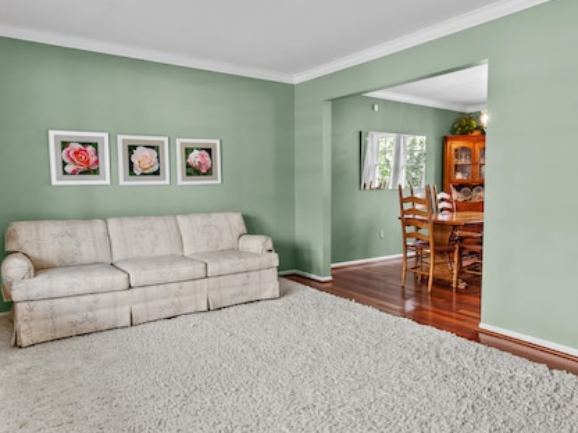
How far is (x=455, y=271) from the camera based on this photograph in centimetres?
482

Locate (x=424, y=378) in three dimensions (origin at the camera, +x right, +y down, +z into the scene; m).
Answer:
(0.82, 0.97, 2.62)

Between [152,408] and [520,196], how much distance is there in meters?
2.89

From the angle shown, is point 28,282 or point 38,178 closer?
point 28,282

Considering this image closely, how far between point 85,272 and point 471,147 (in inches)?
246

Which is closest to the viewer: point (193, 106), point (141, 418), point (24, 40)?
point (141, 418)

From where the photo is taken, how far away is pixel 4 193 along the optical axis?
394 cm

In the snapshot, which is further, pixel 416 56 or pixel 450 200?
pixel 450 200

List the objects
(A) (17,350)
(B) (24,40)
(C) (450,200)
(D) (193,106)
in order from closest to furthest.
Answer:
(A) (17,350)
(B) (24,40)
(D) (193,106)
(C) (450,200)

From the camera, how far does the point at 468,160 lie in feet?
24.2

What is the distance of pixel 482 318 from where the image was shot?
11.7 feet

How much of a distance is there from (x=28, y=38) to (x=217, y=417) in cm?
365

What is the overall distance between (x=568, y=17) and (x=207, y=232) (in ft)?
11.9

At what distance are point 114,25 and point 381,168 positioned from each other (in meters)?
4.15

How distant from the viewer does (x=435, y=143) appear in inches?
288

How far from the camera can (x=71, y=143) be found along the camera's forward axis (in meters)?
4.19

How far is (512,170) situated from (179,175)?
10.8 feet

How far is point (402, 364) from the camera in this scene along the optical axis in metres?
2.82

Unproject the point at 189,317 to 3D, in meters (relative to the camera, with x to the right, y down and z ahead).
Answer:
(-0.86, 0.88, 3.86)

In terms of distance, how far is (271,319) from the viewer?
3760 mm

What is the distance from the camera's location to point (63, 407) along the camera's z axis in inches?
93.1

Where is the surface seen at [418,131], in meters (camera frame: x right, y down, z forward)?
(2.12, -1.39, 7.03)

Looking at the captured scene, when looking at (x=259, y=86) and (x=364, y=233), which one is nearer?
(x=259, y=86)
